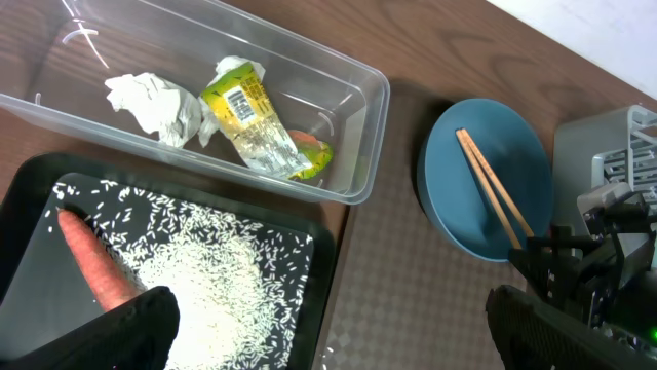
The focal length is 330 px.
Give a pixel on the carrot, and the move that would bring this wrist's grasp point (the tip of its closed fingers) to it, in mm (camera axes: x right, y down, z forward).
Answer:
(98, 272), offset (-198, 40, 186)

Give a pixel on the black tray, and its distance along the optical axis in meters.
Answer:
(25, 231), 0.282 meters

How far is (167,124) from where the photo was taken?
0.989 feet

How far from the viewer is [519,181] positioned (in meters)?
0.47

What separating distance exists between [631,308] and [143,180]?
441mm

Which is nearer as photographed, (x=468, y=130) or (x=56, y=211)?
(x=56, y=211)

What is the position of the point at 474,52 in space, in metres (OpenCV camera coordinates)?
(0.217, -0.201, 0.502)

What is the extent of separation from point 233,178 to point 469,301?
1.085 ft

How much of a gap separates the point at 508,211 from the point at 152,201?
0.44 m

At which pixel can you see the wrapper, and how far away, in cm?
[252,117], 31.6 cm

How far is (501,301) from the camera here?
0.09m

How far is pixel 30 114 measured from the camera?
238 millimetres

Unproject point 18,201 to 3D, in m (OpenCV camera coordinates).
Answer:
(-0.267, 0.014, 0.282)

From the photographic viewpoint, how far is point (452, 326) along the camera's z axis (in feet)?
1.35

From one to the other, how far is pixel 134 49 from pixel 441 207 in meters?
0.39

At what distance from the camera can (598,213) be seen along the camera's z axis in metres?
0.28

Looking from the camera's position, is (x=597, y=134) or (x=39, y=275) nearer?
(x=39, y=275)

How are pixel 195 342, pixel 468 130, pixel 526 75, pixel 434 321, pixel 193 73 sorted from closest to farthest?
1. pixel 195 342
2. pixel 193 73
3. pixel 434 321
4. pixel 468 130
5. pixel 526 75

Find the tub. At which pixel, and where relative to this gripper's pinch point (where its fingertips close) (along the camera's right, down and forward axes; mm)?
[349,163], offset (20, -56, 251)

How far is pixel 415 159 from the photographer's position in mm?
433

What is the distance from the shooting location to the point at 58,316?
0.28 metres
